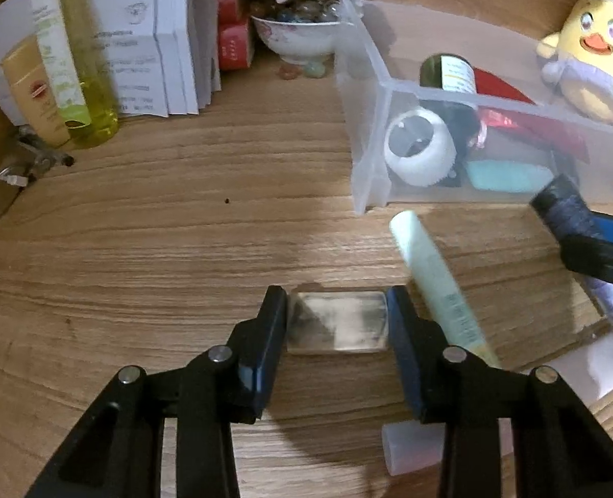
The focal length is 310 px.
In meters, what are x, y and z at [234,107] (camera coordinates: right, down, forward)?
(-0.058, -0.108, 0.221)

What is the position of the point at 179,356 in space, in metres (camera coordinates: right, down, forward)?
(-0.055, 0.047, 0.123)

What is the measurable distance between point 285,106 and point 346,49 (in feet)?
0.21

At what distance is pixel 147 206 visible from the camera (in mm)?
167

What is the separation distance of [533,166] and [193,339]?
0.20 metres

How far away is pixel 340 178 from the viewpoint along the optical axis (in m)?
0.18

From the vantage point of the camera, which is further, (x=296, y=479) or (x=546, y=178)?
(x=546, y=178)

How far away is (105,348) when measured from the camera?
0.12m

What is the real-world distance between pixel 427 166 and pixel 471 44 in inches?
6.95

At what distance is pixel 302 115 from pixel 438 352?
19.0cm

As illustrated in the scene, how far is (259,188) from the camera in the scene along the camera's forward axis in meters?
0.17

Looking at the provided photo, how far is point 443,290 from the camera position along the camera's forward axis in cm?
12.5

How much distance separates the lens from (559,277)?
0.458 ft

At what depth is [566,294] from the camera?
13.4cm

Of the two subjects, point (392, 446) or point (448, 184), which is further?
point (448, 184)

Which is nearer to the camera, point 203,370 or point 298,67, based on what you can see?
point 203,370

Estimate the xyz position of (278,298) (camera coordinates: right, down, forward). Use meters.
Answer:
(-0.010, 0.018, 0.110)

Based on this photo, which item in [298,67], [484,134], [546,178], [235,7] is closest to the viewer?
[484,134]

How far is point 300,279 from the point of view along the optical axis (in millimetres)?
145

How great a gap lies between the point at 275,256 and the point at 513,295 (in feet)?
0.41

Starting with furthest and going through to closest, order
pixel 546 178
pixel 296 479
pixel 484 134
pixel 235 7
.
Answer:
pixel 235 7 > pixel 546 178 > pixel 484 134 > pixel 296 479

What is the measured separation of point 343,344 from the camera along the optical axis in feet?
0.39

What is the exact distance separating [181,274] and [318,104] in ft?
0.53
